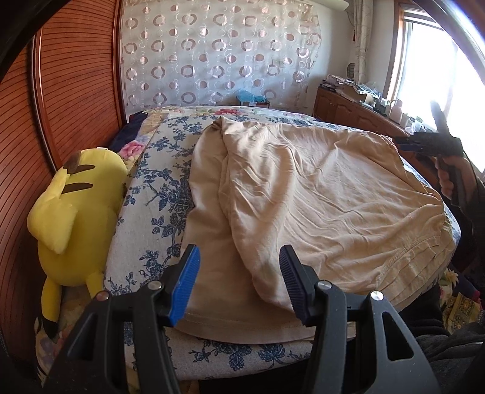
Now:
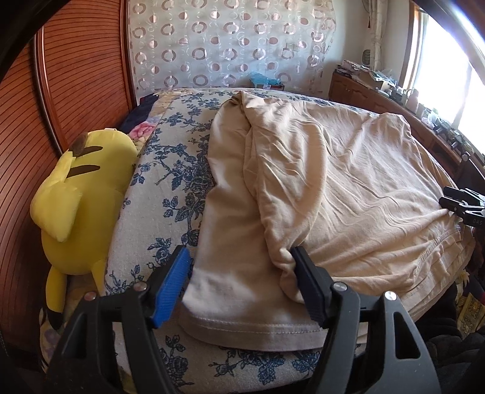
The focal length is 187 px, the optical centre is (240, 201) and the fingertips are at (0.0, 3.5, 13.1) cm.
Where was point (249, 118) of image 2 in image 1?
[227, 145]
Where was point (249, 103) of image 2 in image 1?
[228, 129]
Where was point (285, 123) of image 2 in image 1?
[259, 148]
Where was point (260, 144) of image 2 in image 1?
[233, 170]
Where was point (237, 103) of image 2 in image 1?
[218, 128]
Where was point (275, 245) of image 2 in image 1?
[245, 256]
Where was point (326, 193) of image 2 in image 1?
[292, 210]
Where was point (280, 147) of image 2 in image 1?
[250, 172]
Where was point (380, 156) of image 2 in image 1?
[352, 172]
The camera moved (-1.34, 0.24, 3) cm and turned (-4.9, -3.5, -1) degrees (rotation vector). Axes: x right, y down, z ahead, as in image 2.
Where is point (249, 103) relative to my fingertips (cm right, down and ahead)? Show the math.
Match in image 1: (228, 129)
Lens distortion: too large to triangulate
Depth by eye: about 23.8 cm
Right of the camera: about 1.3 cm
Down from the camera: about -13.8 cm
Offset = (right, down, depth) - fingertips = (1.3, -13.8, 23.8) - (0.0, 3.5, 13.1) = (1.3, -17.3, 10.7) cm
Between the fingers? no
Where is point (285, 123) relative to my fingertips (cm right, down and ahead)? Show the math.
Match in image 1: (259, 148)
Lens distortion: too large to triangulate
Depth by eye: about 20.5 cm
Right of the camera: about 5.4 cm
Down from the camera: about -9.3 cm
Offset = (right, down, depth) - fingertips = (5.4, -9.3, 20.5) - (0.0, 3.5, 13.1) = (5.4, -12.8, 7.4) cm
Between the fingers? no
